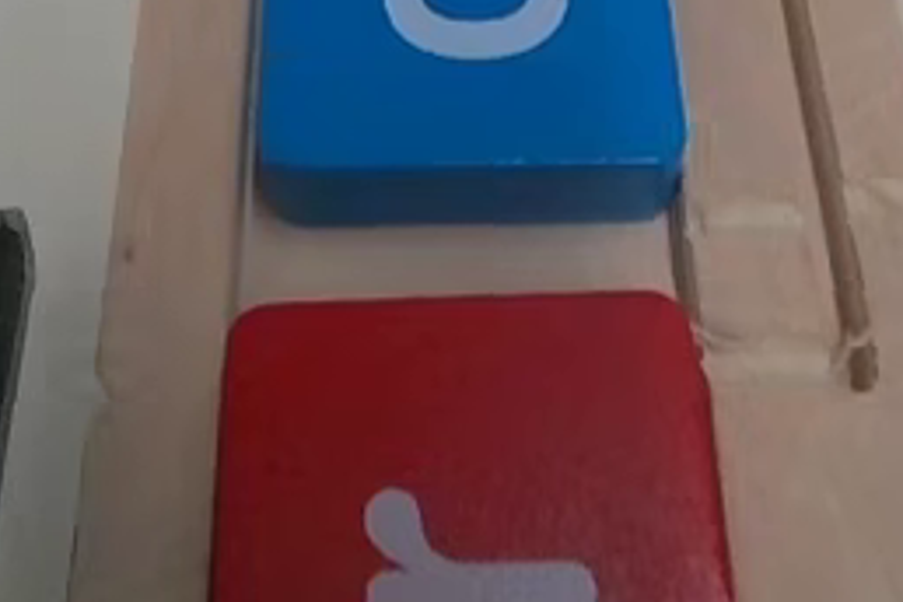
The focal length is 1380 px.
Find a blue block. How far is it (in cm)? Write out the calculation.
Pixel: (470, 43)
Opposite edges: (264, 35), (670, 35)
Size in pixels = 670 - 264 = 406 px
Real size ≈ 2.9 cm
Distance from the camera = focal length * real size / size in pixels = 1380 * 2.9 / 406 = 9.9 cm
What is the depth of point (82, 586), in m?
0.084
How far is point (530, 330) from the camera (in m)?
0.085
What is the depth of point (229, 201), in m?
0.100
